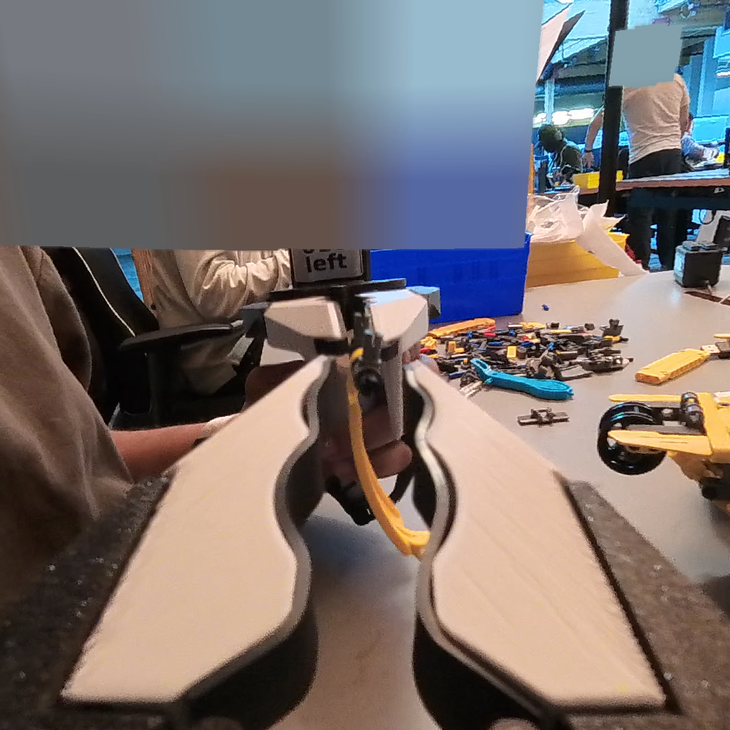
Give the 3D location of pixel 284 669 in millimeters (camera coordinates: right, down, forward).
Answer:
(-10, 38, 67)

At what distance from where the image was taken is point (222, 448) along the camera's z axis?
10.2 cm

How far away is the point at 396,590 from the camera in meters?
0.274

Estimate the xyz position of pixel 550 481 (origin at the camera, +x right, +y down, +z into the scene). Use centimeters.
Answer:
(3.0, 2.0, 9.3)

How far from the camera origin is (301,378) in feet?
0.404

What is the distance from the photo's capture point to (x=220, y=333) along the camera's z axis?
1.248m

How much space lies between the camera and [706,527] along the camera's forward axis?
0.298 m

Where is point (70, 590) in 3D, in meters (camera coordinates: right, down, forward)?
(-0.038, 0.030, 0.074)

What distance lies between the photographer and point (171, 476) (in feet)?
0.312

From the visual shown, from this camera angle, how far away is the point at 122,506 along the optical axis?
0.089 metres

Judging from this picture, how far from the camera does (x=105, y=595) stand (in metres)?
0.073

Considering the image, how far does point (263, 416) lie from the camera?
0.362ft
